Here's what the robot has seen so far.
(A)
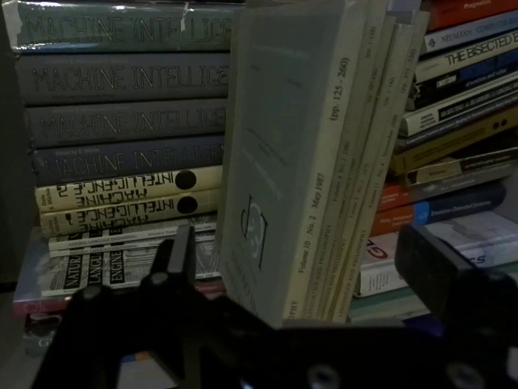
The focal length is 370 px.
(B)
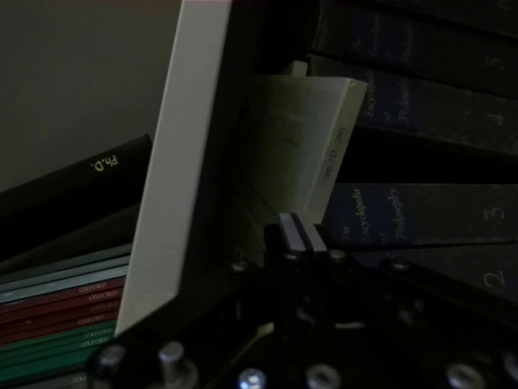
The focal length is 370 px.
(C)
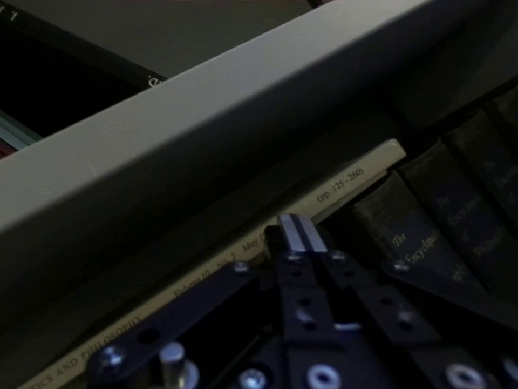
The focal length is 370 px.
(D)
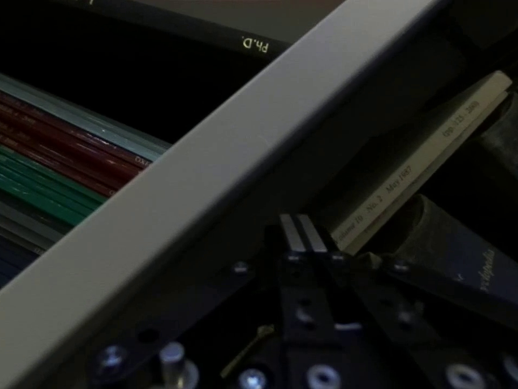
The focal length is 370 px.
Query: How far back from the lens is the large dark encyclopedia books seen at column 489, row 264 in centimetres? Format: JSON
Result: {"answer_cm": 21.4}
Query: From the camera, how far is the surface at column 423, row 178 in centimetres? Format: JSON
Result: {"answer_cm": 21.4}
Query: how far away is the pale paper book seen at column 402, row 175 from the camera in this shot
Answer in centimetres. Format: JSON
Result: {"answer_cm": 19.9}
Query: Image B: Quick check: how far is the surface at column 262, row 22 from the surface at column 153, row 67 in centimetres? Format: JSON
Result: {"answer_cm": 16.2}
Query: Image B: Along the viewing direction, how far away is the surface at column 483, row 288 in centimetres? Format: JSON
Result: {"answer_cm": 28.2}
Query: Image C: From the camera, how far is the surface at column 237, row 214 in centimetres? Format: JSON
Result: {"answer_cm": 46.1}
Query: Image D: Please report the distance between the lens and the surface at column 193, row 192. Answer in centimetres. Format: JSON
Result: {"answer_cm": 12.0}
